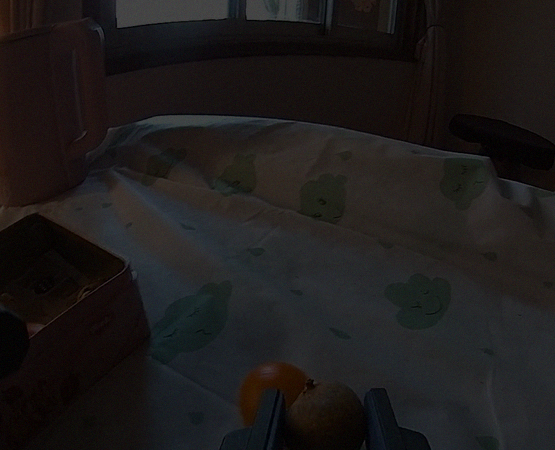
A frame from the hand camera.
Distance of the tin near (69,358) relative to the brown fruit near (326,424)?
About 136 mm apart.

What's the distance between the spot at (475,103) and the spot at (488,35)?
Straight line: 471 mm.

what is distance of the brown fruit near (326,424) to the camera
Looks like 94 mm.

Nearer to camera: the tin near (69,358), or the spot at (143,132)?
The tin near (69,358), by the look of it.

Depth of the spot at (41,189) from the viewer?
400 mm or so.

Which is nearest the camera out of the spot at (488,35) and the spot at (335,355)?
The nearer one is the spot at (335,355).

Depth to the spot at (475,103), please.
About 2114 mm from the camera.

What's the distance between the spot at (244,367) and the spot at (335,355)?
About 49 mm, straight-line.

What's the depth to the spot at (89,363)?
Its depth is about 172 mm.

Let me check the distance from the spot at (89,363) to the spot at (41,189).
It's about 320 mm.

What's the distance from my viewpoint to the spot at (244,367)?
Maybe 186 mm.

